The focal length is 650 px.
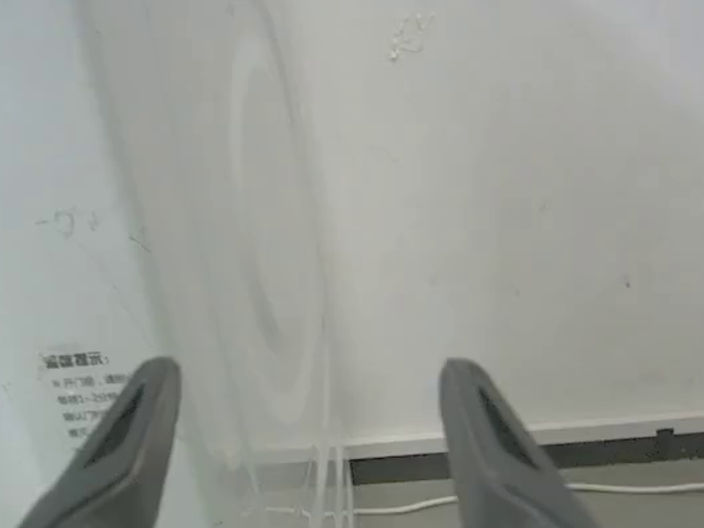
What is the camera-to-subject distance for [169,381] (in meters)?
0.107

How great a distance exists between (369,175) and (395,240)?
7.5 cm

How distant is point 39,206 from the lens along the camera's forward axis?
0.652 ft

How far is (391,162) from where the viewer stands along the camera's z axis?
730mm

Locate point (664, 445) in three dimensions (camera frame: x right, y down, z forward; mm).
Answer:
(367, 211, 764)

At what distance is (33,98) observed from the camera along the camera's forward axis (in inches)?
7.51

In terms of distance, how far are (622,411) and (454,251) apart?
0.281 metres

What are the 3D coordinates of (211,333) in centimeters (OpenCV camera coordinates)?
(-5.3, 2.6, 24.5)

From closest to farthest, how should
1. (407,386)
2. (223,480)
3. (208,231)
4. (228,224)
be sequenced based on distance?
1. (223,480)
2. (208,231)
3. (228,224)
4. (407,386)

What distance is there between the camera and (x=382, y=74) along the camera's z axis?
710 millimetres

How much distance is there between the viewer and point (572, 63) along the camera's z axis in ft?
2.290

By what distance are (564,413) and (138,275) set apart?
680 millimetres

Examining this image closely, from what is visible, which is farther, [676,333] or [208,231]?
[676,333]

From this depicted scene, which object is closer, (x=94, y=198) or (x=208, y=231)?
(x=94, y=198)

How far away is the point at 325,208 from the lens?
0.748 metres

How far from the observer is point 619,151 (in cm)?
71.4

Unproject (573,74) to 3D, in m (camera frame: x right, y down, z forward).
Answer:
(0.214, -0.179, 0.701)

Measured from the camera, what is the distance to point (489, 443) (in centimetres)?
9.8

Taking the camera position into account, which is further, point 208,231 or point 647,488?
point 647,488

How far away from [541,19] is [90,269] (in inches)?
23.53

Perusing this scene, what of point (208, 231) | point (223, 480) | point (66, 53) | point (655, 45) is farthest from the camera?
point (655, 45)

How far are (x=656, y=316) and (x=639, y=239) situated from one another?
0.298ft

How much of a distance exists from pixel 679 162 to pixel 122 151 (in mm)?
654
